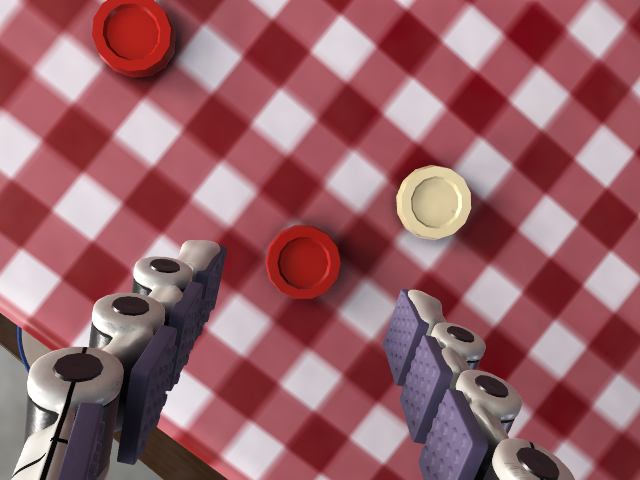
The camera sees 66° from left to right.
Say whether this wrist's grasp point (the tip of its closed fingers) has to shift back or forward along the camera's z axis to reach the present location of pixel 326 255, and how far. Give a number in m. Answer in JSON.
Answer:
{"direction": "forward", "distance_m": 0.057}

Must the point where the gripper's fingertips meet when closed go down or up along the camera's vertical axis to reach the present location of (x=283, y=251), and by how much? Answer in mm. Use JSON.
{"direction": "up", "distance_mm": 20}

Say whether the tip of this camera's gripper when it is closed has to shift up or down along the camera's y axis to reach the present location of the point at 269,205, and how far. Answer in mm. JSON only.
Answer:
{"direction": "up", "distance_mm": 39}

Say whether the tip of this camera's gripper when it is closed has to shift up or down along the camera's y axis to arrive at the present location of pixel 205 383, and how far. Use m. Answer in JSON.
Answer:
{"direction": "down", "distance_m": 0.036}

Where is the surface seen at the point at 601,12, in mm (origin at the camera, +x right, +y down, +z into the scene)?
(123, -99, 216)

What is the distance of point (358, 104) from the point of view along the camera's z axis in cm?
21.0

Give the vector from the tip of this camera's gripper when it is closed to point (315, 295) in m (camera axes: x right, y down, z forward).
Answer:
(0.002, -0.002, 0.057)

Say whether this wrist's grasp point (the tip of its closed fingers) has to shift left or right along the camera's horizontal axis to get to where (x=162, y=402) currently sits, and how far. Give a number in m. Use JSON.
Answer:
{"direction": "left", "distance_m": 0.030}

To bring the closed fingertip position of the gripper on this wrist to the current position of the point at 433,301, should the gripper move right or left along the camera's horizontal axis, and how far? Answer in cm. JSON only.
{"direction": "right", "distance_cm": 4.0}

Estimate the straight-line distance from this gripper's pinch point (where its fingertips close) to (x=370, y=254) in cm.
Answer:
7.3

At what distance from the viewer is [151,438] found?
1.710ft

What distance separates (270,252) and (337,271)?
0.03 metres

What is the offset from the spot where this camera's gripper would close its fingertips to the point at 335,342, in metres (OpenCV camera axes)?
(0.011, 0.020, 0.067)

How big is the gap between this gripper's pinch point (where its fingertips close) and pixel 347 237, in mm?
72

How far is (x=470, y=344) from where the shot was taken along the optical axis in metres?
0.13

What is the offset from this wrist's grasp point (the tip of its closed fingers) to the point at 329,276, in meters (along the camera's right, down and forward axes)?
(0.008, -0.010, 0.057)

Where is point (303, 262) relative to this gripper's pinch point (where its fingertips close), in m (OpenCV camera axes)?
(-0.003, -0.015, 0.057)

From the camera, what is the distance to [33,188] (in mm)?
201

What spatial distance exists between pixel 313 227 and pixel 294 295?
29 mm

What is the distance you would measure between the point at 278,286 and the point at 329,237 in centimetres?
2.9
